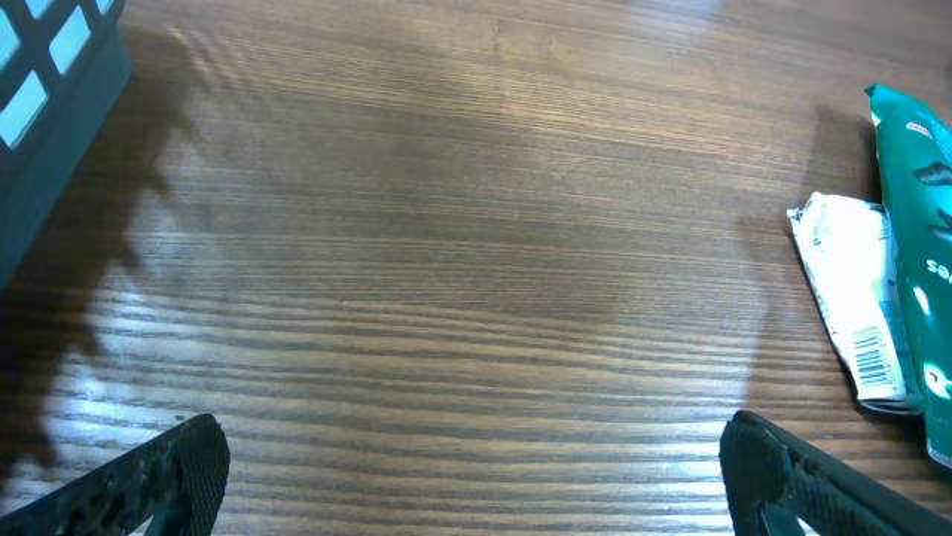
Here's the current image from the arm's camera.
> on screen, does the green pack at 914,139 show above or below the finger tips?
above
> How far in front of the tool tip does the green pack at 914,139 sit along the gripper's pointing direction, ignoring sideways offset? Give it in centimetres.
22.9
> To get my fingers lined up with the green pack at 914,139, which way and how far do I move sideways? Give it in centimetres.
right by 26.8
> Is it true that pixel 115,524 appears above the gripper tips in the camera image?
no
